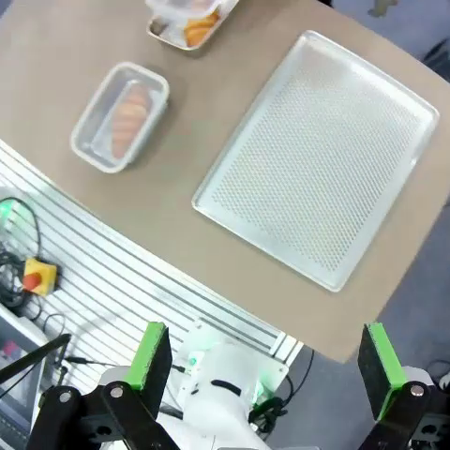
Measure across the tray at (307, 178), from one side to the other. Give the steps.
Real size ≈ 31.0 cm
Edges: (246, 114), (392, 204)
Apparent size = √((392 - 246)² + (204 - 114)²) = 172 px
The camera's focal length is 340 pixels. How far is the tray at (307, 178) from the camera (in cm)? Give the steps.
Distance from the camera = focal length · real size / apparent size = 340 · 31.0 / 172 = 61.3 cm
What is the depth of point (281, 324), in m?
0.606
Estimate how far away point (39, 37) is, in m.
0.579
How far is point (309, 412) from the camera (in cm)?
149.6
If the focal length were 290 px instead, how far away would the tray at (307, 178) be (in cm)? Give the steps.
Distance from the camera = focal length · real size / apparent size = 290 · 31.0 / 172 = 52.3 cm
